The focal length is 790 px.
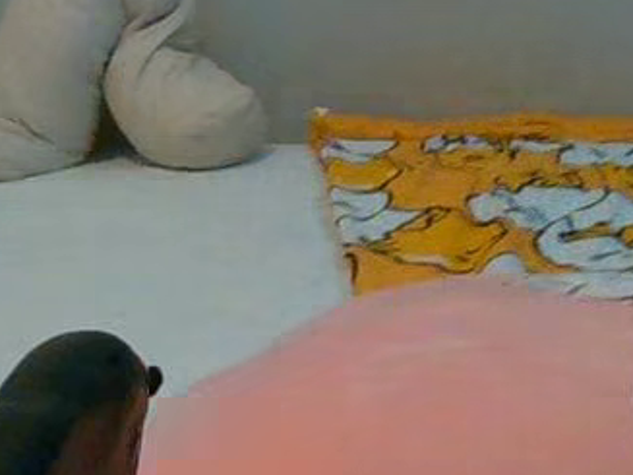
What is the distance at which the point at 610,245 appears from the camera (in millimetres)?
712

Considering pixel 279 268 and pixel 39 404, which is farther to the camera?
pixel 279 268

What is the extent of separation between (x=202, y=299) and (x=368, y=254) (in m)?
0.155

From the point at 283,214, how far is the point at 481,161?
0.936 ft

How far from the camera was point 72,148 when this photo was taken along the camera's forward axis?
103.3cm

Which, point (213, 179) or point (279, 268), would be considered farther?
point (213, 179)

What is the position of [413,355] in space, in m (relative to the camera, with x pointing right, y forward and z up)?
(0.029, 0.234, -0.036)

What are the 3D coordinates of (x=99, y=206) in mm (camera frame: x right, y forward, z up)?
(-237, 880, 32)

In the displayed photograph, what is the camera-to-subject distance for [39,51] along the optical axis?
0.990 meters

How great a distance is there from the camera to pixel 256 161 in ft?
3.431

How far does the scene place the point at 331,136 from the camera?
3.583 feet

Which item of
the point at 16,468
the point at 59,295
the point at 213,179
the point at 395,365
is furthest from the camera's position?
the point at 213,179

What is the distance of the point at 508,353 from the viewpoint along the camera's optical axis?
22.9 centimetres

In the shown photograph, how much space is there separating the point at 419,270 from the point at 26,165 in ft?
1.850

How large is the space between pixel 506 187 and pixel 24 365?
82.9cm

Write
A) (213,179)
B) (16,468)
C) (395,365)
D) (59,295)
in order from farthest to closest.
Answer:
(213,179), (59,295), (395,365), (16,468)

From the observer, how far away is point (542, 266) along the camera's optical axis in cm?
66.3

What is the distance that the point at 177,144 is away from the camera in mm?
989

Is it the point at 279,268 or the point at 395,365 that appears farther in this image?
the point at 279,268

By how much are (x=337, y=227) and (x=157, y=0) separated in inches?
16.60

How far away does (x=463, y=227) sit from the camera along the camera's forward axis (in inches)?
29.83

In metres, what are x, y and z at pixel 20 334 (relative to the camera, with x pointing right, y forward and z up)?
(-0.221, 0.595, -0.074)

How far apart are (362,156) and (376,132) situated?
0.326 feet
